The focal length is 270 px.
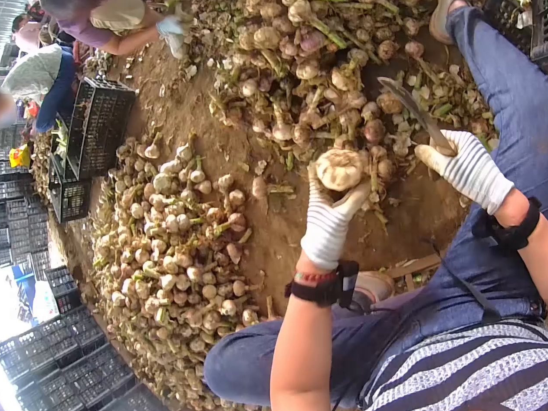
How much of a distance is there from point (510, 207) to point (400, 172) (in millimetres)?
378

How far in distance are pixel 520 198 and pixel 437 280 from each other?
0.206 meters

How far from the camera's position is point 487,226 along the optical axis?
269mm

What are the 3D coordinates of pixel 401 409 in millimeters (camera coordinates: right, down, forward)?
(110, 195, 174)

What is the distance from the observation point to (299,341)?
1.032ft

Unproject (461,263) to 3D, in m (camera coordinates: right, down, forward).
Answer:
(0.291, 0.093, 0.335)

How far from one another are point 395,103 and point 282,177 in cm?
35.9

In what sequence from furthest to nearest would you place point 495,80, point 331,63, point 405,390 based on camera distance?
1. point 331,63
2. point 495,80
3. point 405,390

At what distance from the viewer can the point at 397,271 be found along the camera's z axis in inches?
23.31

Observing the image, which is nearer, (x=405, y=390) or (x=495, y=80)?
(x=405, y=390)

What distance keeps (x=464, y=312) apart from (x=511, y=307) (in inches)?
2.87

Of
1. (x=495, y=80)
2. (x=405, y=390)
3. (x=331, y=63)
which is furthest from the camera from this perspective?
(x=331, y=63)

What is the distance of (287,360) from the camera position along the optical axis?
309mm

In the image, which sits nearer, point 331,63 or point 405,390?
point 405,390

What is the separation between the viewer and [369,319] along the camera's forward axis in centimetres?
42.0

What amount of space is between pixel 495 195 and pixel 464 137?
8.1cm

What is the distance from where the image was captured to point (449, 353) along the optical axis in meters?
0.206

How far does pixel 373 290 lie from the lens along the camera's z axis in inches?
22.10

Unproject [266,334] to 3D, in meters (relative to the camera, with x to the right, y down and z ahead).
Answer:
(-0.021, 0.238, 0.452)

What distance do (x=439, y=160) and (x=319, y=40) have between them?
1.312ft

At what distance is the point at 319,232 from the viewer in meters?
0.332

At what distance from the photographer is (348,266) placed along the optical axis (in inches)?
14.21
